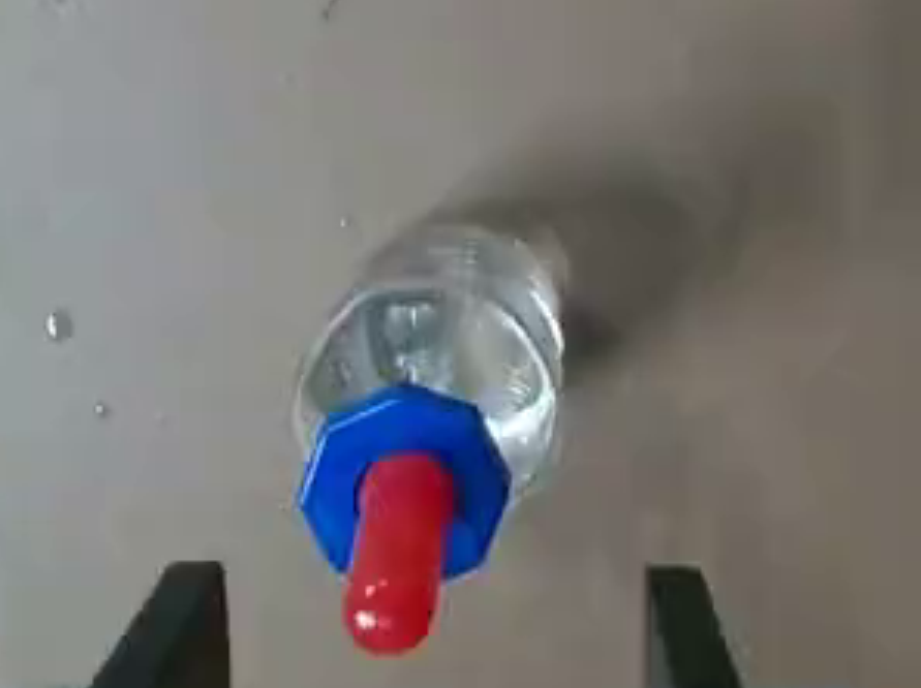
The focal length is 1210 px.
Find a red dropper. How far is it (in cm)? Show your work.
Pixel: (410, 485)
Edge pixels: (355, 546), (441, 559)
Size in the image = √((441 − 355)² + (559 − 546)²) = 87 px
Actual size ≈ 1.3 cm
Distance = focal length × actual size ÷ size in the image = 1210 × 1.3 ÷ 87 = 18.1 cm
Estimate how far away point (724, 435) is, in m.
0.316
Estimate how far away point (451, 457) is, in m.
0.207
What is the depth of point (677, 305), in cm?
30.9
